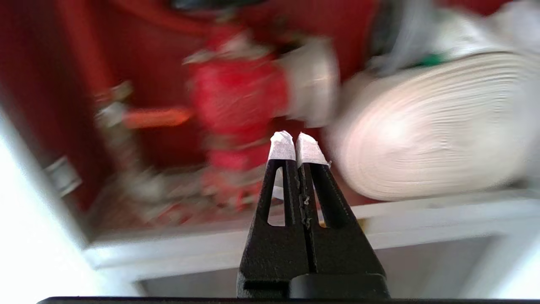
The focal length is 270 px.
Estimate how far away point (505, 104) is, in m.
0.331
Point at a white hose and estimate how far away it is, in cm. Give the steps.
Pixel: (424, 135)
Opposite edges: (328, 141), (518, 117)
Size in pixels = sqrt((518 - 328)**2 + (141 - 117)**2) = 192 px
Physical size ~ 23.9 cm
Depth = focal length * physical size / size in pixels = 270 * 23.9 / 192 = 33.6 cm
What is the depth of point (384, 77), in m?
0.328
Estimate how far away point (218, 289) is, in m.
0.425
